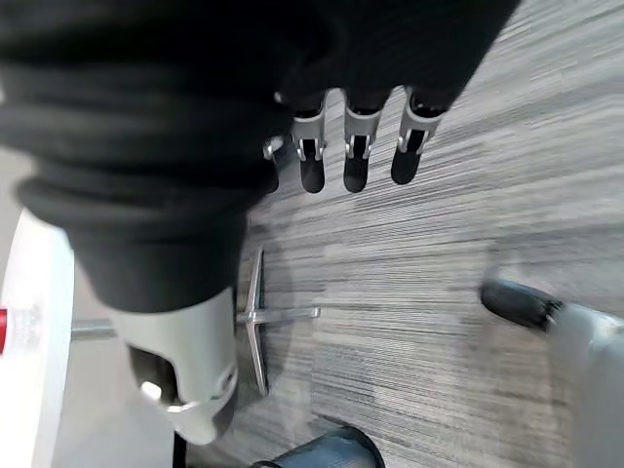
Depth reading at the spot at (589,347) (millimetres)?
328 mm
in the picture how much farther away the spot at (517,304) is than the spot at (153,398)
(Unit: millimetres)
446 mm
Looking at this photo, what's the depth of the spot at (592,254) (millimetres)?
475 mm
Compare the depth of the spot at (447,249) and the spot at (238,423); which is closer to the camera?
The spot at (447,249)
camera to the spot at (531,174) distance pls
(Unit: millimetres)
540 mm
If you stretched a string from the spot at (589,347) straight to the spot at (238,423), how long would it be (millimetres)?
925 mm
